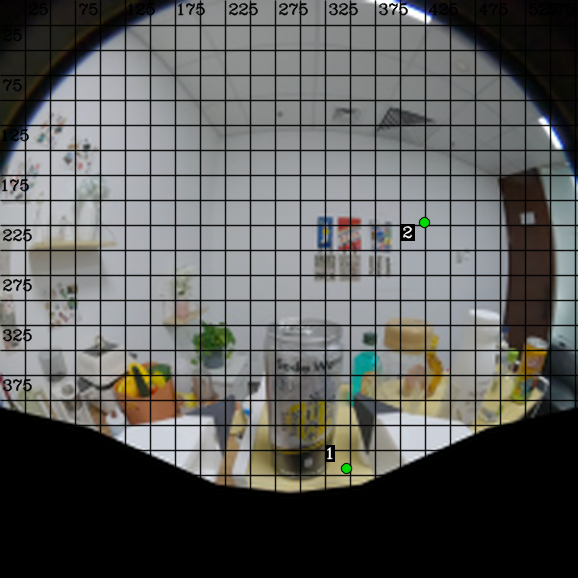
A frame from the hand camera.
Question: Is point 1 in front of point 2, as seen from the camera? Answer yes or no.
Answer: yes

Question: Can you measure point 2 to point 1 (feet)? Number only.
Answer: 7.4

